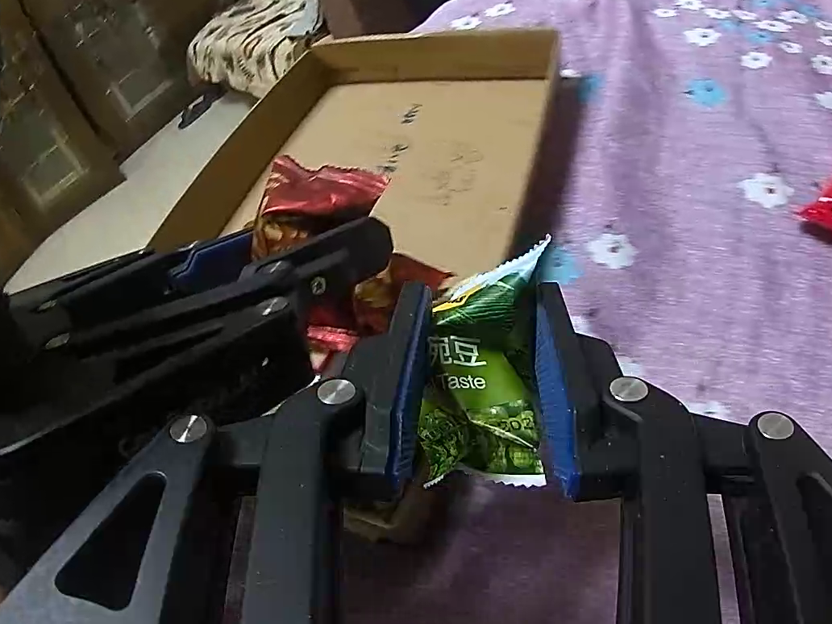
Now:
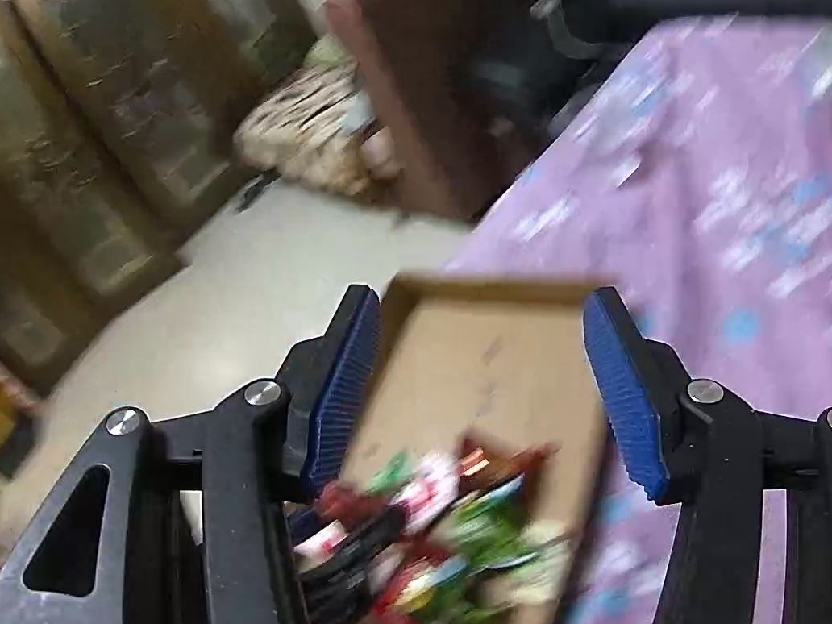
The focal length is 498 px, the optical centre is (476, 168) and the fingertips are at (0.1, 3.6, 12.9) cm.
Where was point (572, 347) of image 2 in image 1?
[502, 109]
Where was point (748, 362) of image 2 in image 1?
[715, 123]
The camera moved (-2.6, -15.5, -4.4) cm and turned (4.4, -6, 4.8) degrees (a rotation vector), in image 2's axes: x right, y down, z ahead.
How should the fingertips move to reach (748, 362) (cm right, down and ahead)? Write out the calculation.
Same point in image 1: (715, 123)
Lens distortion: too large to triangulate
Estimated depth ≈ 29.0 cm
Right of the camera ≈ 18.9 cm
Down from the camera ≈ 13.5 cm
From the fingertips = (right, down, depth) − fingertips = (18.9, 13.5, 29.0) − (0.1, 3.6, 12.9) = (18.8, 9.9, 16.1) cm
Is that point where the fingertips would close? no
